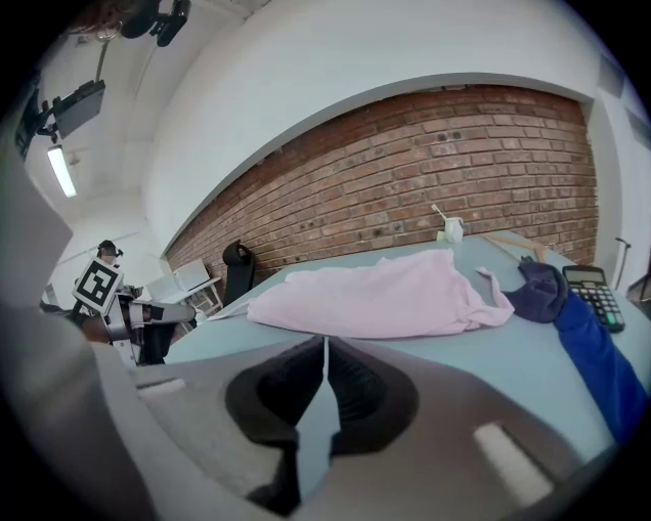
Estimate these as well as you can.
**Question:** What's the spatial distance between the surface at (292,186) and the surface at (366,148) in cm? Roughly is fine.
**Answer:** 44

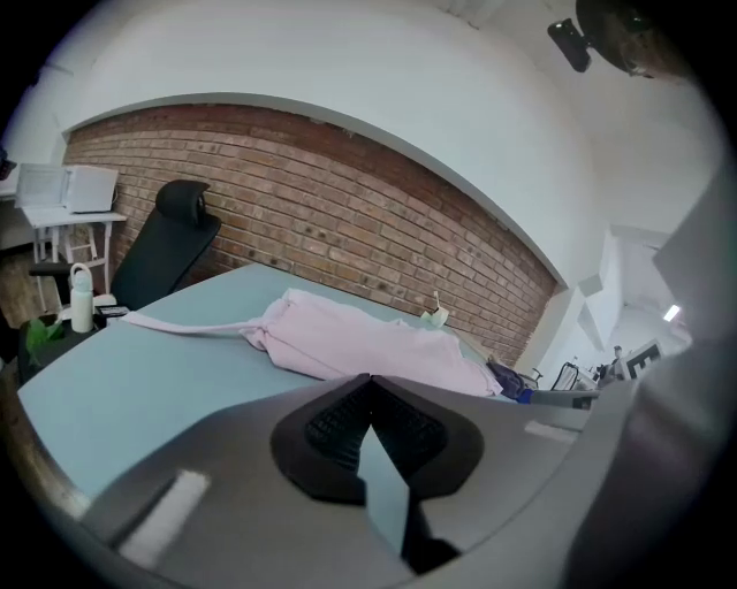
**Question:** What's the spatial distance between the surface at (371,176) and the surface at (384,328) in cm? Roughly is fine.
**Answer:** 64

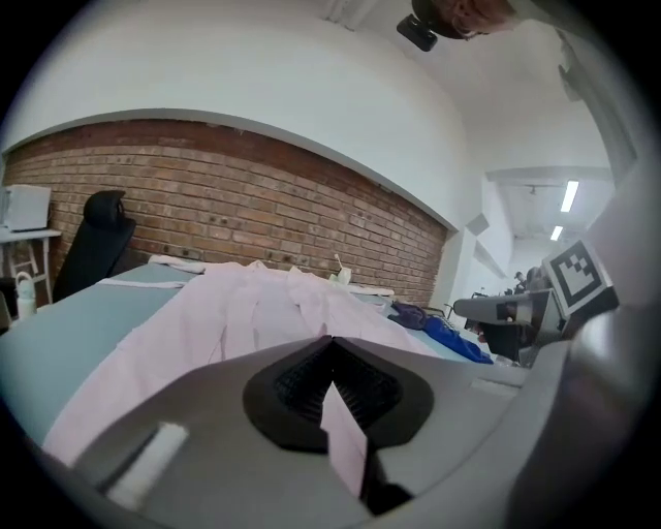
**Question:** What's the spatial distance between the surface at (421,282) and the surface at (225,294) in cm? Roughly is fine.
**Answer:** 153

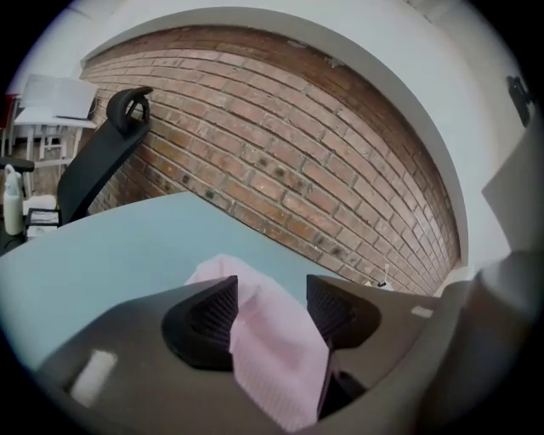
**Question:** What's the spatial distance between the surface at (216,177) and the surface at (297,294) in cm? Roughly is fine.
**Answer:** 41

